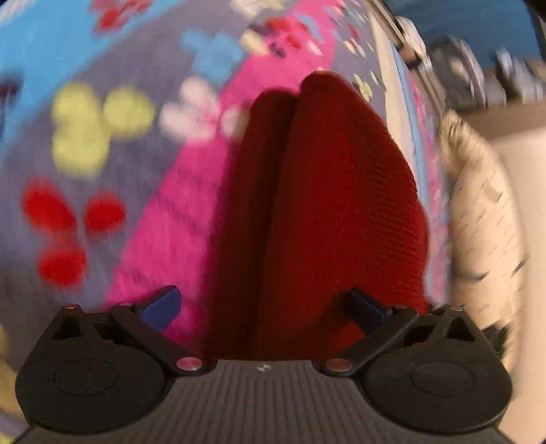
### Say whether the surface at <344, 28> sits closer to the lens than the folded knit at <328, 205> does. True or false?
false

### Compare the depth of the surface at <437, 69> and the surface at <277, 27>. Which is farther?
the surface at <437, 69>

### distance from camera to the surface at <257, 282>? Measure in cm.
16.5 cm

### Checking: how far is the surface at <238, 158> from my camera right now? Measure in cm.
18.9 cm

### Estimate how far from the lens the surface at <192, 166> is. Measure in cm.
16.2 cm

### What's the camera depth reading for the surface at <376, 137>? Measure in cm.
16.2 cm

